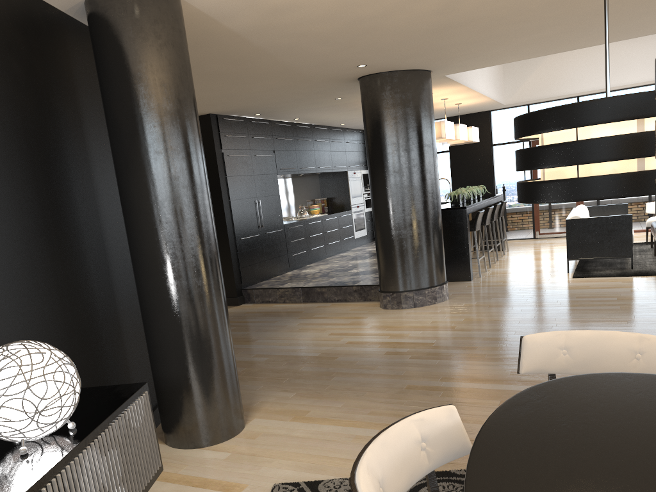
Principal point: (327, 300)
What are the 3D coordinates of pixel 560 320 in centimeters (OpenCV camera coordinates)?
(229, 20, 558)

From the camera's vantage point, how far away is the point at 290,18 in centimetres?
400

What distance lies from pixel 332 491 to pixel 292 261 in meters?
7.07

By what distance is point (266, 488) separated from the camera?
3034mm

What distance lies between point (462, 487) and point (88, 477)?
5.71 feet

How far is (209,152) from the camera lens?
7.97 m

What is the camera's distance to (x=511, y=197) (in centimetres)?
1201

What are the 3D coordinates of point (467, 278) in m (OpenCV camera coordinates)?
(2.01, -0.31, 8.14)

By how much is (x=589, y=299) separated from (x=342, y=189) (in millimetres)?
6698

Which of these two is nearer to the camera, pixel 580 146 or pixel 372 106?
pixel 580 146

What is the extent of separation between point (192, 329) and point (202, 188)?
2.86 ft

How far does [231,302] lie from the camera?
27.4 feet

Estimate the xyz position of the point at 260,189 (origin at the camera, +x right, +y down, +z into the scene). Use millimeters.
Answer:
(-1061, -1731, 8880)

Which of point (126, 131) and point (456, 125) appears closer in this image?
point (126, 131)

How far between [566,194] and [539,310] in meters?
4.80

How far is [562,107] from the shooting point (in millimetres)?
1520

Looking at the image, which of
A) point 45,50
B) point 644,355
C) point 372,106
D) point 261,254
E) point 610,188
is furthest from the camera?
point 261,254

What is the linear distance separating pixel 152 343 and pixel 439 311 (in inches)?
150

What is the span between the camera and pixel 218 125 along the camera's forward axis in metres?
7.97

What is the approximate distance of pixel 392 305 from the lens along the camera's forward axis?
22.6ft

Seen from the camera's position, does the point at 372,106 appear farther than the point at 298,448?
Yes

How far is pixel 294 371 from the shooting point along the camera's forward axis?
4972 mm

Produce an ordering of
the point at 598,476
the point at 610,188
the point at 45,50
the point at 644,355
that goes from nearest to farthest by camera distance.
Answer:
the point at 598,476, the point at 610,188, the point at 644,355, the point at 45,50
